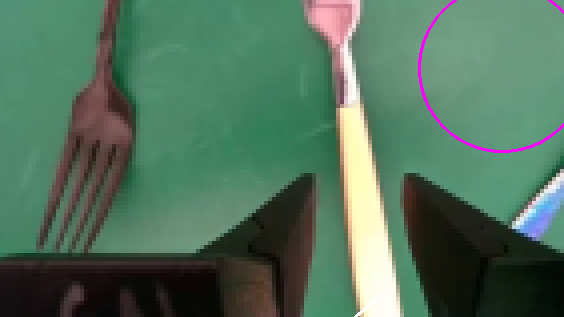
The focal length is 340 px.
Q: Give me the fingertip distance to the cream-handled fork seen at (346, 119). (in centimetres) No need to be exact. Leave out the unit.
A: 5
